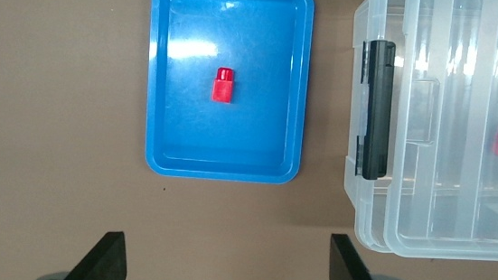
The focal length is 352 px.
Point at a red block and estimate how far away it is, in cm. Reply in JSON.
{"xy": [224, 85], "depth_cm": 57.8}
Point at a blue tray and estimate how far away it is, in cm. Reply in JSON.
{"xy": [161, 82], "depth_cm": 59.8}
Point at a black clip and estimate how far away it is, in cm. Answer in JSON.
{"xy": [375, 109], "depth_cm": 44.3}
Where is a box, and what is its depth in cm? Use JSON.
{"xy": [450, 240], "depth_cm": 50.5}
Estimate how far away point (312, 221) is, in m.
0.646
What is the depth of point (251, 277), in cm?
65.8
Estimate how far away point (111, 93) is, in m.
0.611
